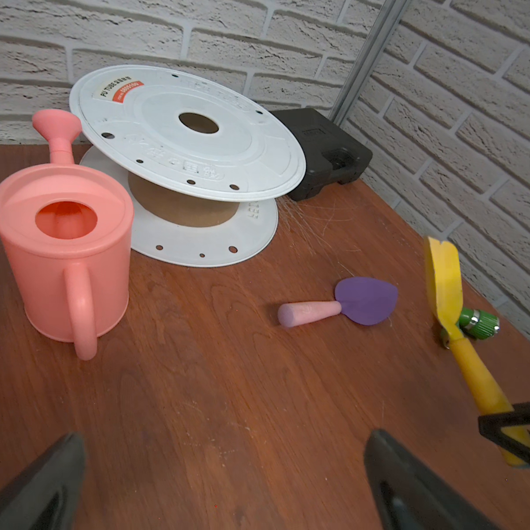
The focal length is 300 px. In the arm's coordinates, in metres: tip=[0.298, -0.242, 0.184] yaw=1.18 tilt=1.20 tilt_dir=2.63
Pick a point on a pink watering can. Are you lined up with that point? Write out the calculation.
Pink watering can: at (60, 208)
Going straight down, the gripper lands at: (156, 504)
Error right in the picture ≈ -0.109 m
Error up in the picture ≈ 0.156 m
Picture right, in the arm's axes = (cos(yaw), sin(yaw)) = (cos(1.18), sin(1.18)) = (0.381, 0.925)
Picture up, in the arm's axes = (-sin(yaw), cos(yaw)) = (-0.925, 0.381)
Move = error right × picture right + error up × picture up = -0.109 × (0.381, 0.925) + 0.156 × (-0.925, 0.381) = (-0.186, -0.041) m
New position = tip + move = (0.298, -0.242) + (-0.186, -0.041) = (0.112, -0.283) m
Length of the move = √((-0.186)² + (-0.041)²) = 0.190 m
Lined up (within 0.02 m)? 0.190 ≥ 0.02, so no
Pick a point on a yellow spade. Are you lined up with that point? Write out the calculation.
Yellow spade: at (440, 252)
Going straight down, the gripper lands at: (156, 504)
Error right in the picture ≈ 0.276 m
Error up in the picture ≈ 0.218 m
Picture right, in the arm's axes = (cos(yaw), sin(yaw)) = (cos(1.18), sin(1.18)) = (0.381, 0.925)
Picture up, in the arm's axes = (-sin(yaw), cos(yaw)) = (-0.925, 0.381)
Move = error right × picture right + error up × picture up = 0.276 × (0.381, 0.925) + 0.218 × (-0.925, 0.381) = (-0.096, 0.338) m
New position = tip + move = (0.298, -0.242) + (-0.096, 0.338) = (0.202, 0.096) m
Length of the move = √((-0.096)² + 0.338²) = 0.351 m
Lined up (within 0.02 m)? 0.351 ≥ 0.02, so no
